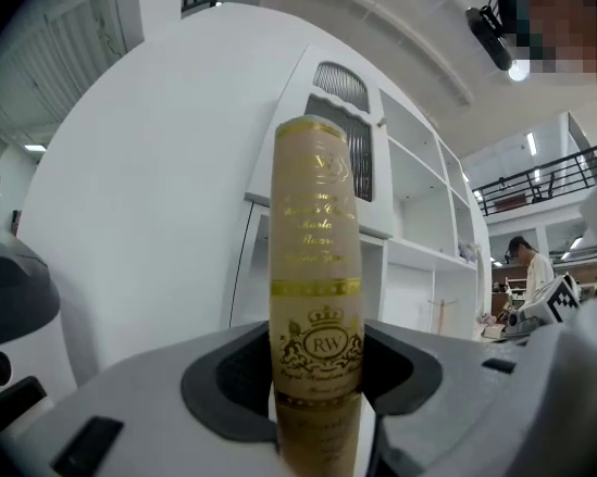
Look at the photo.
Estimate how far from the lens the spot at (431,264) is. Round it. -> 54cm
Estimate how far from the lens the spot at (338,132) is. Round it. -> 10cm
Estimate how far from the lens the spot at (346,179) is. Round it. -> 9cm
Estimate how far from the lens the spot at (246,164) is. Round it. -> 48cm
Estimate how far from the lens the spot at (240,242) is. Round it. -> 23cm
Estimate how far from the lens the spot at (302,166) is. Round it. -> 9cm
what is distance between the spot at (302,166) and the spot at (338,132)
Round it. -> 4cm
